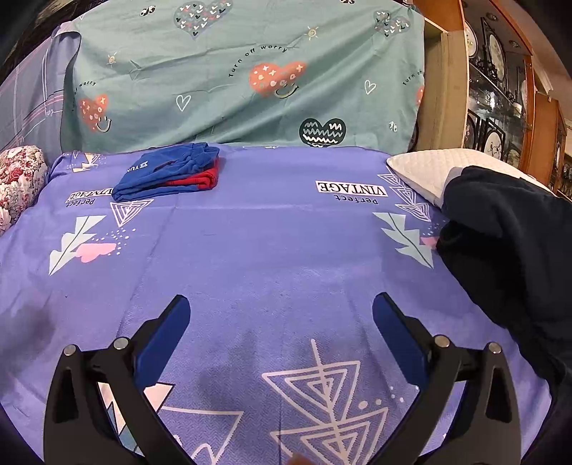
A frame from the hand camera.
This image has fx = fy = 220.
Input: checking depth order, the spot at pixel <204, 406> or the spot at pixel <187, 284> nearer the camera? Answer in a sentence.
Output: Looking at the spot at pixel <204, 406> and the spot at pixel <187, 284>, the camera sits closer to the spot at pixel <204, 406>.
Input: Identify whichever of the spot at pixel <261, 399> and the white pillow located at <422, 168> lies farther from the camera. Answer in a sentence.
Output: From the camera's viewpoint, the farther of the spot at pixel <261, 399> and the white pillow located at <422, 168> is the white pillow located at <422, 168>.
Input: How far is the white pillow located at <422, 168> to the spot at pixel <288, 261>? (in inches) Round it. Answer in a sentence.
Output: The straight-line distance between the white pillow located at <422, 168> and the spot at pixel <288, 261> is 17 in.
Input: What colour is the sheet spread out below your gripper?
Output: Purple-blue
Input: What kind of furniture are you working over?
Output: A bed
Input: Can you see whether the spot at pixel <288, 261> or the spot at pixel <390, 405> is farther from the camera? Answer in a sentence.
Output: Depth comparison of the spot at pixel <288, 261> and the spot at pixel <390, 405>: the farther is the spot at pixel <288, 261>.
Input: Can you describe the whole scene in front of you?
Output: My two black gripper fingers are open above a bed covered with a patterned purple-blue sheet. Folded blue and red cloth lies towards the back, with a pale green fabric printed with hearts behind it. A dark cloth is heaped on the right near a white pillow, a floral cushion is at the left edge, and a glass-fronted wooden cabinet stands in the background.
